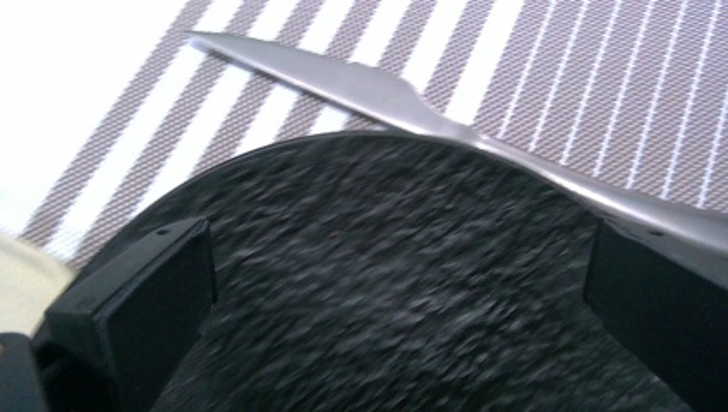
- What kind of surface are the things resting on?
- A striped grey and white woven mat
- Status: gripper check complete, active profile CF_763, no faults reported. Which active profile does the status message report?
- CF_763
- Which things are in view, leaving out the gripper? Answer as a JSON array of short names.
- ["metal knife", "striped woven mat", "round black textured object", "cream object at the left edge"]
- Kindly provide the distance between point (x=47, y=28) and the point at (x=601, y=95). (in cm) Tell me briefly.
- About 23.4 centimetres apart.
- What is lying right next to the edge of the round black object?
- A metal knife
